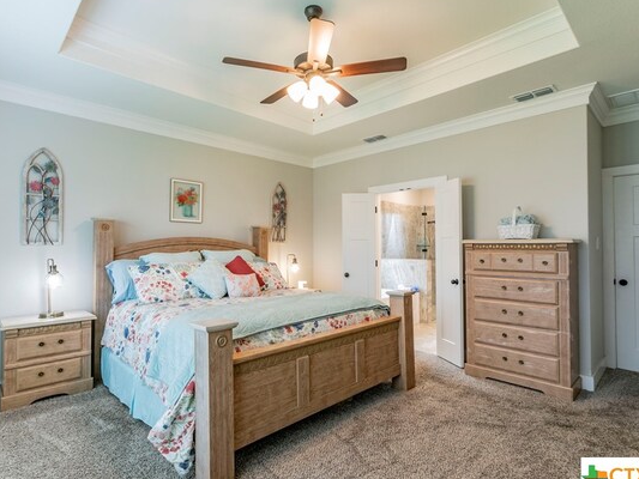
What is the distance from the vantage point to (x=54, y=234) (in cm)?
328

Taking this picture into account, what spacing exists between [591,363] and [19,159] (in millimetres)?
5290

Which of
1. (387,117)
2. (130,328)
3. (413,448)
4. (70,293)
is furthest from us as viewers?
(387,117)

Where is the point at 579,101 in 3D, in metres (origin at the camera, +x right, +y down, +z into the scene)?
(2.25, -1.20, 3.34)

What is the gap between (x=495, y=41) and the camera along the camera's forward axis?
2.93m

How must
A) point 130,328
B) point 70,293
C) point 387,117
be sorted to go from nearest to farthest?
point 130,328 → point 70,293 → point 387,117

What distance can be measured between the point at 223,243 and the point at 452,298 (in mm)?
2663

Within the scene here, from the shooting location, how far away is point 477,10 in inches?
101

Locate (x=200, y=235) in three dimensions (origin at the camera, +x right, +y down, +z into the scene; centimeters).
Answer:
(-141, -5, 435)

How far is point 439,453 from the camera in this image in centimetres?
228

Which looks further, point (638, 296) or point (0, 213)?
point (638, 296)

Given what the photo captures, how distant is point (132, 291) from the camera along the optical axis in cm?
328

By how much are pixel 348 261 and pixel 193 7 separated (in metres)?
3.36

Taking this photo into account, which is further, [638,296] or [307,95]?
[638,296]

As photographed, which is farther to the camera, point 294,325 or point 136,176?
point 136,176

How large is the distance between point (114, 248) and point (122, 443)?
188 centimetres

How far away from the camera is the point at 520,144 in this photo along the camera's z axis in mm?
3733

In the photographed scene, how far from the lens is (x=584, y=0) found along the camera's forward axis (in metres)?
2.18

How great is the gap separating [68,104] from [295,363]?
3.14 meters

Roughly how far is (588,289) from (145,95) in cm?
431

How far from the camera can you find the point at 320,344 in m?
2.55

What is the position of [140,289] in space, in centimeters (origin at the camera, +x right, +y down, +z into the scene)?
(-153, 42, 311)

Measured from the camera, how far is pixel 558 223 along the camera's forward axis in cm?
350
